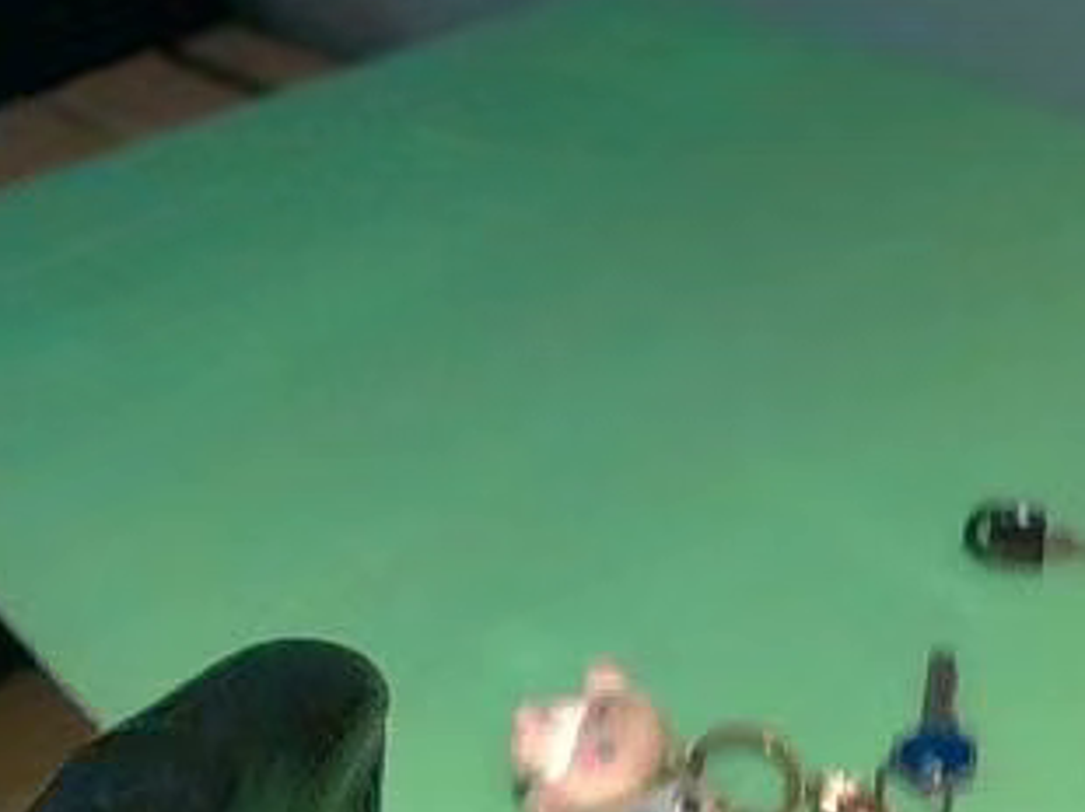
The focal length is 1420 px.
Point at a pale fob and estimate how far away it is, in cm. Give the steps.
Pixel: (586, 750)
Edge pixels: (518, 785), (655, 707)
Apparent size = √((655 − 518)² + (785 − 707)²) = 158 px
True size ≈ 3.6 cm
Distance from the camera = focal length × true size / apparent size = 1420 × 3.6 / 158 = 32.4 cm
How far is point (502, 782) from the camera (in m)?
0.338
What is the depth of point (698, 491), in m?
0.418
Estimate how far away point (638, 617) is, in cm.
37.9
